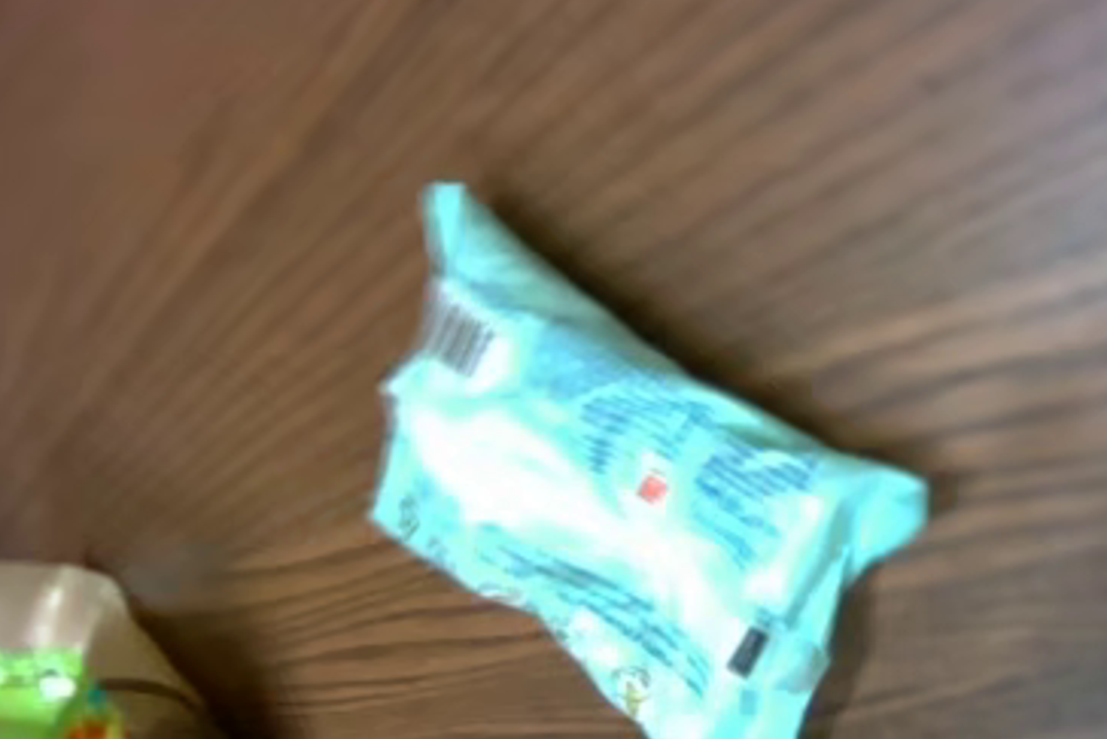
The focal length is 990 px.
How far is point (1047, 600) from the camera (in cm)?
18.4
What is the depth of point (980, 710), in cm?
19.7
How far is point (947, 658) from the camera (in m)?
0.198
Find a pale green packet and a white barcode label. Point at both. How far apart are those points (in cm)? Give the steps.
Pale green packet: at (609, 494), depth ≈ 19.7 cm
White barcode label: at (460, 339), depth ≈ 20.6 cm
Difference across the image ≈ 4.5 cm
Depth difference = 20.6 - 19.7 = 0.9 cm
Total distance = sqrt(difference across the image^2 + depth difference^2) = sqrt(4.5^2 + 0.9^2) = 4.6 cm
